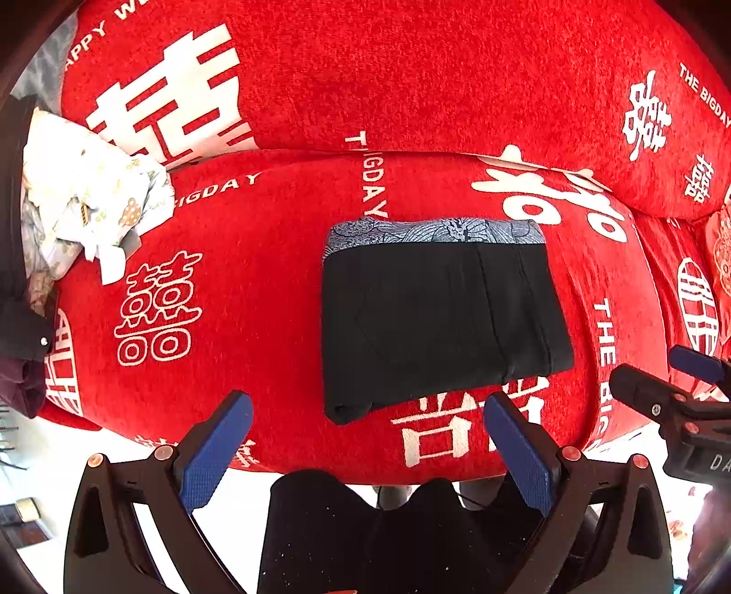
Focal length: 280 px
what depth is the surface at (487,191) at
I need it in millimetres. Answer in JSON.
Answer: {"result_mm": 401}
what is distance of the surface at (530,429) to the camera
I need it in millimetres. Answer in JSON.
Answer: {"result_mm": 81}
Distance of the surface at (314,159) from camera < 190 millimetres? Answer in JSON.
Answer: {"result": false}
Straight-line distance, the surface at (217,359) to the surface at (530,429)? I need it in millimetres. Answer in JSON.
Answer: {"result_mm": 368}
What is the depth value of the surface at (217,359)? I need it in millimetres. Answer in JSON.
Answer: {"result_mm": 342}
Calculate the distance from the surface at (278,377) to the surface at (379,434). I need it in millimetres. Answer in JSON.
Answer: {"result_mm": 144}
